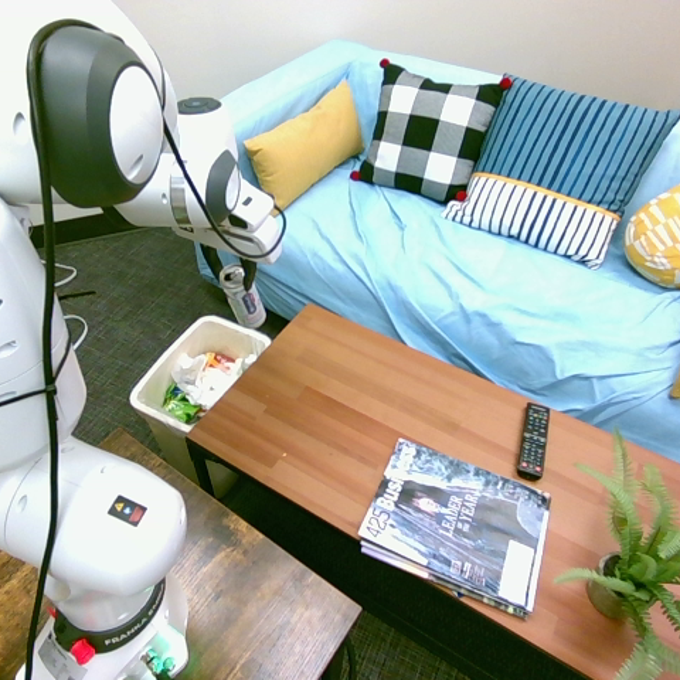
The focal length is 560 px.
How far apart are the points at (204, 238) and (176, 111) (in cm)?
42.7
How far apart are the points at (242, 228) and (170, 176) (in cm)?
16.0
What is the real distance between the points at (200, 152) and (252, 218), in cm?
14.1
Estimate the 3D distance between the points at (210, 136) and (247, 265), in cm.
25.9
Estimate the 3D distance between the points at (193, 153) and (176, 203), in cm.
6.7
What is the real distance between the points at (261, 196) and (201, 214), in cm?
16.0
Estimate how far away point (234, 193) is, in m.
0.757
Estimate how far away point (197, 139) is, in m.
0.723
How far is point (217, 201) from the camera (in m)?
0.719
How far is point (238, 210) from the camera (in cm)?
83.4
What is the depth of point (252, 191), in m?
0.858
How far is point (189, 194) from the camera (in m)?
0.711
